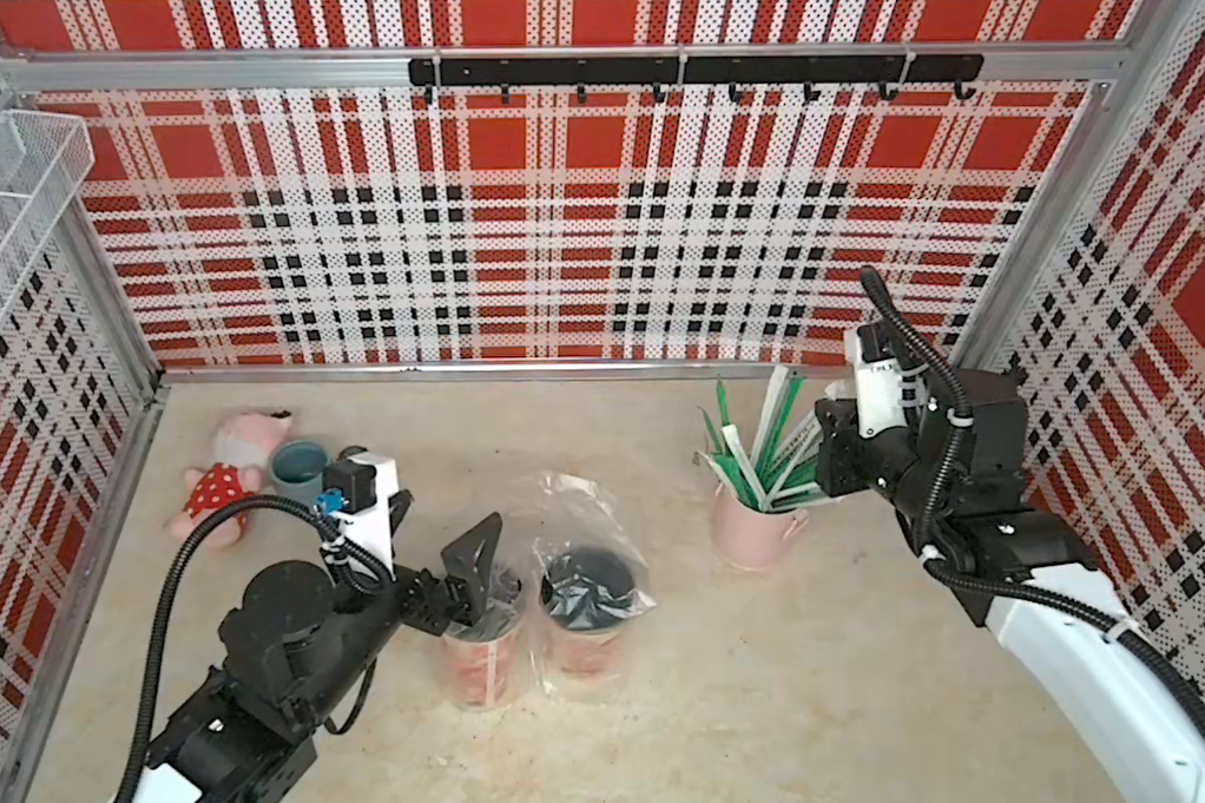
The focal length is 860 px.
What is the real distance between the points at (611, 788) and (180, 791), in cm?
47.9
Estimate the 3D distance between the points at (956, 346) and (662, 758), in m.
0.758
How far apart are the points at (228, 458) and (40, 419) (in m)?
0.221
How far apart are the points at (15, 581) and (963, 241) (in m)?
1.220
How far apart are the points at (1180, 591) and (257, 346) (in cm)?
115.9
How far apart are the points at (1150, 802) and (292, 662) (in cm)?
48.4
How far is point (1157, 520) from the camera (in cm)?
90.7
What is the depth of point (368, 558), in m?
0.598
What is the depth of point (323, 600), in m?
0.537
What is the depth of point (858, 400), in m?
0.704
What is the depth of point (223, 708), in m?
0.570
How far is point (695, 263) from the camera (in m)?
1.161
